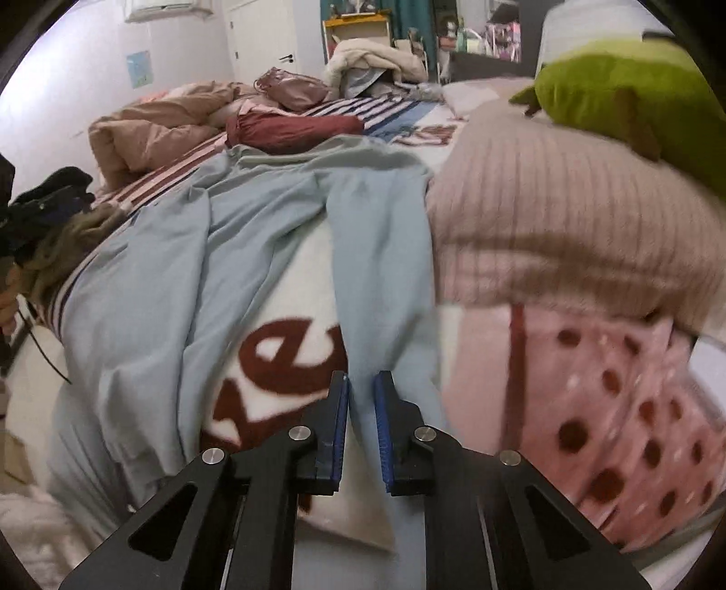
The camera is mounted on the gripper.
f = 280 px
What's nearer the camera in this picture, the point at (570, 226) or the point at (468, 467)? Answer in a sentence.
Of the point at (570, 226) and the point at (468, 467), the camera is closer to the point at (468, 467).
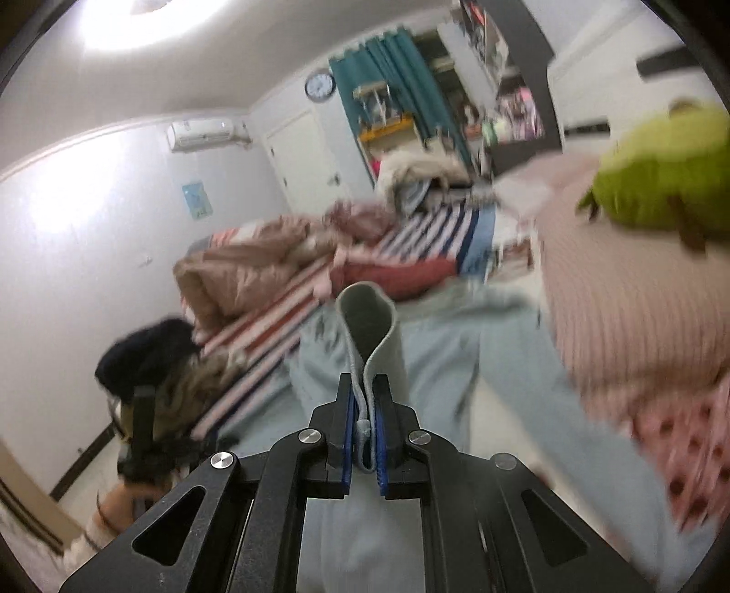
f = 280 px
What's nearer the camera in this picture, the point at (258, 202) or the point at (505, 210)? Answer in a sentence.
Of the point at (258, 202) and the point at (505, 210), the camera is closer to the point at (505, 210).
